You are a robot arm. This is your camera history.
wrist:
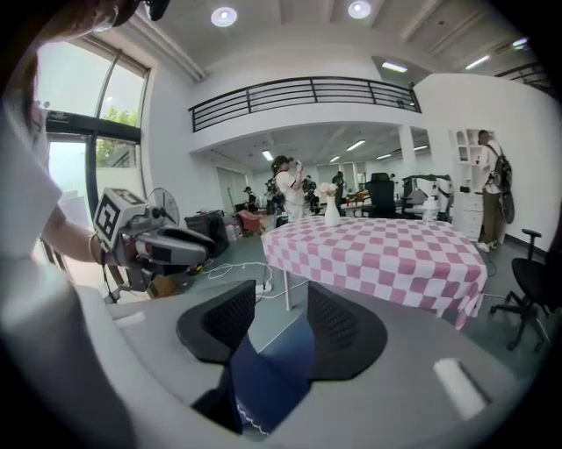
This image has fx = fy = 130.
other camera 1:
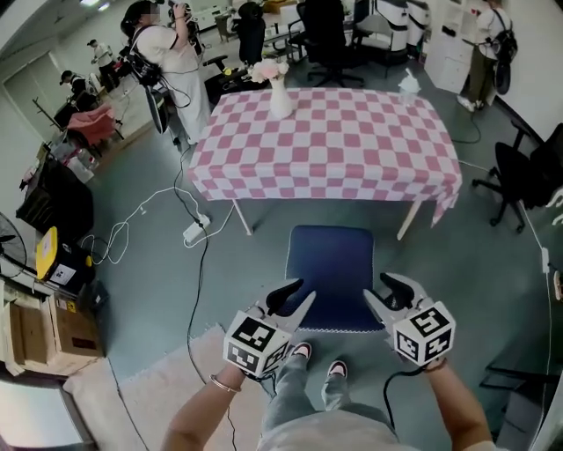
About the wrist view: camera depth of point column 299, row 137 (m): 3.60
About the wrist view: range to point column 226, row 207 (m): 4.41
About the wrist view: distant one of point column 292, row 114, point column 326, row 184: point column 292, row 114
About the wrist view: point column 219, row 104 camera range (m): 2.51
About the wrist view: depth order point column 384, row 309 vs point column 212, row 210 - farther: point column 212, row 210
